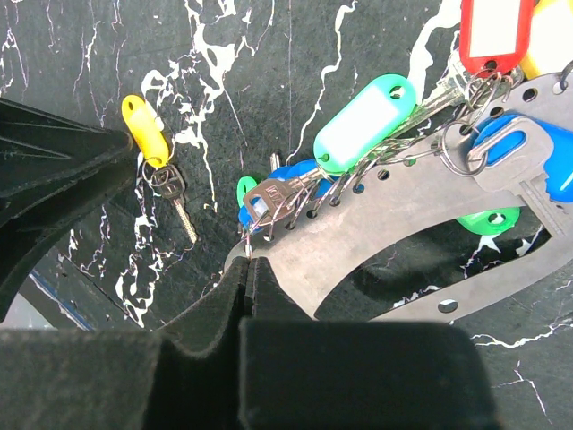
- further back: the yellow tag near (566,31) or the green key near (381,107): the green key
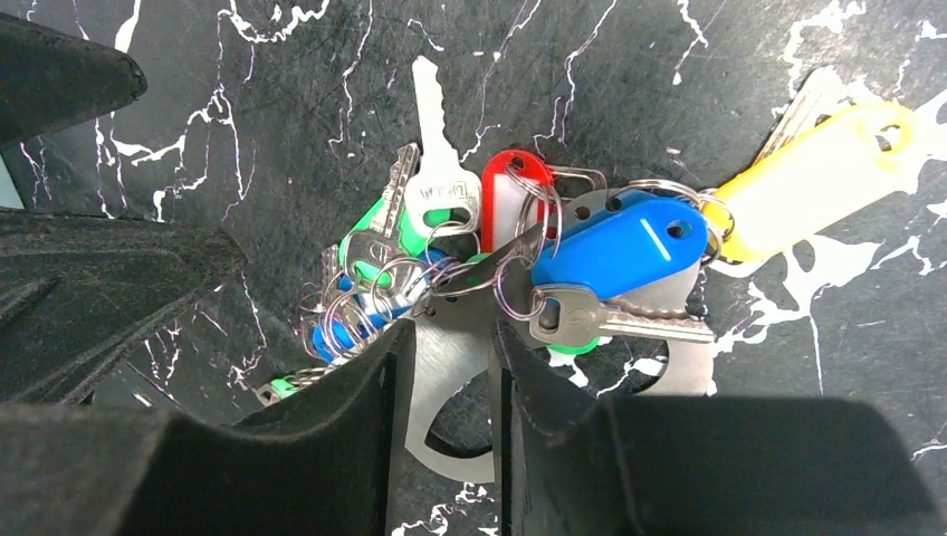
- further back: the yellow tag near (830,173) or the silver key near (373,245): the silver key
